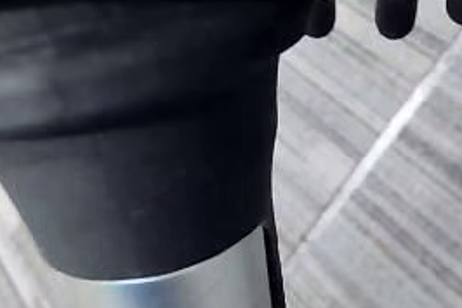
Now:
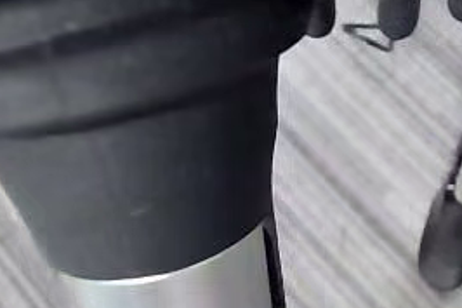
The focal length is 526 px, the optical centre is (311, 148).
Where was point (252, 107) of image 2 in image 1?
on the gripper
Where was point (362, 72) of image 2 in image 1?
out of view
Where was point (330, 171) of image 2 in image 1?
out of view
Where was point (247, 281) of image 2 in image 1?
on the gripper
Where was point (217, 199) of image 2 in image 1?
on the gripper
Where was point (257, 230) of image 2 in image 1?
on the gripper
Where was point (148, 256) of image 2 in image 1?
on the gripper
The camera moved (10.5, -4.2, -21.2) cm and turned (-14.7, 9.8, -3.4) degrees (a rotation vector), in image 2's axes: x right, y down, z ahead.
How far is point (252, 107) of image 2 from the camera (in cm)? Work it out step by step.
Match in image 1: it moves with the camera, so can't triangulate
Depth ≈ 6.3 cm
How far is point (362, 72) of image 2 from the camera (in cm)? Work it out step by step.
Match in image 1: out of view, so can't triangulate
Depth ≈ 63.3 cm
